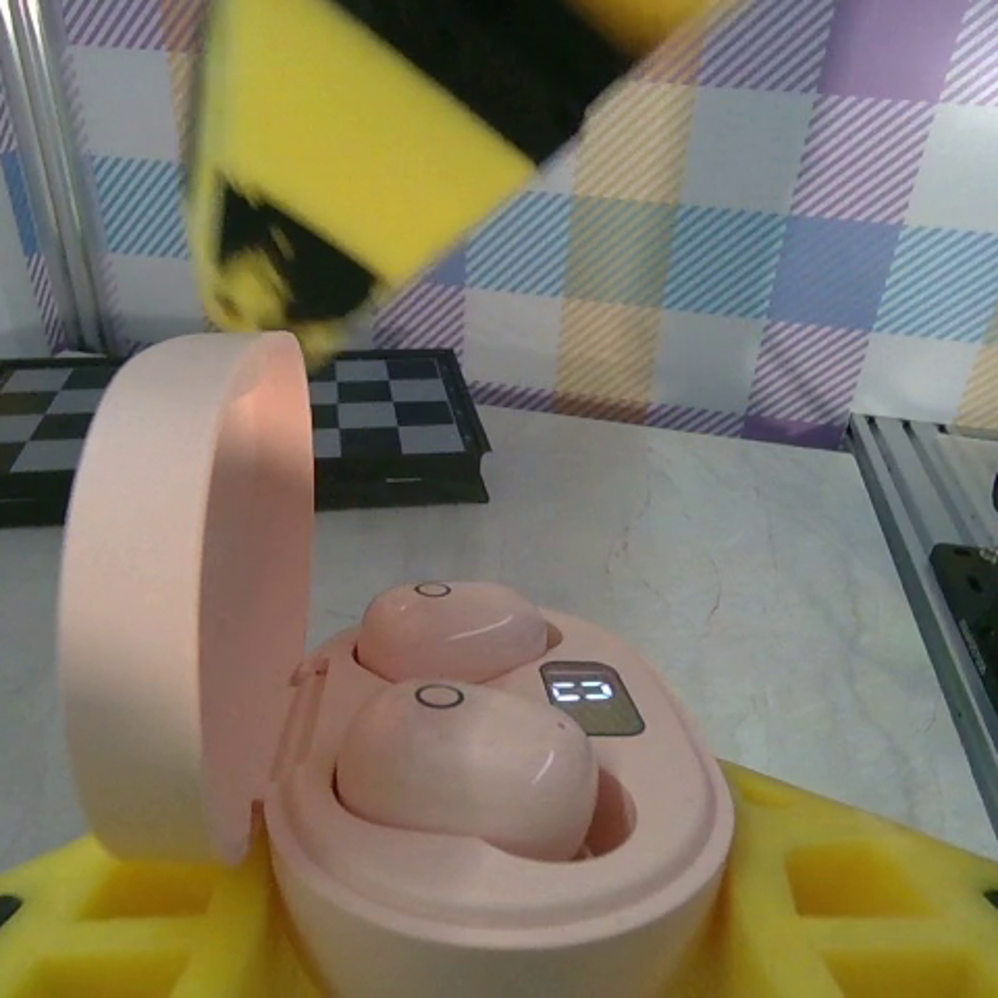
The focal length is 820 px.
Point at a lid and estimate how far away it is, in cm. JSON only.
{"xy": [192, 504], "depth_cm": 4.7}
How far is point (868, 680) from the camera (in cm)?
42.9
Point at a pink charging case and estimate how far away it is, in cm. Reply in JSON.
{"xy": [204, 722], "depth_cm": 5.4}
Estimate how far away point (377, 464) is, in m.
0.527
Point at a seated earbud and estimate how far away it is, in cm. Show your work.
Position in the image: (495, 768)
Opposite edges: (346, 736), (595, 793)
Size in pixels = √((595 − 346)² + (793 − 736)²) = 255 px
True size ≈ 2.0 cm
Depth = focal length × true size / size in pixels = 820 × 2.0 / 255 = 6.4 cm
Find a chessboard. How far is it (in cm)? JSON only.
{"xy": [400, 435], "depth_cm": 55.2}
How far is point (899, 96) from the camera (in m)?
0.597
